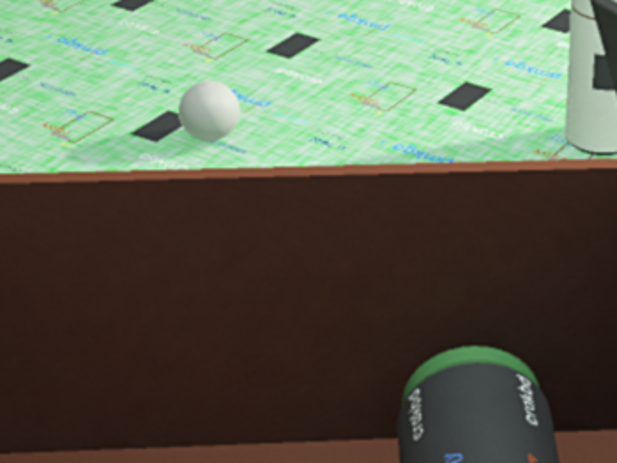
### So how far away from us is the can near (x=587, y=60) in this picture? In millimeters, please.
1146 millimeters.

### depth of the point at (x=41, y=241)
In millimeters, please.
855 millimeters.

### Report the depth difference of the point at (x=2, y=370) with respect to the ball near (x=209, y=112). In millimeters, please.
-292 millimeters.

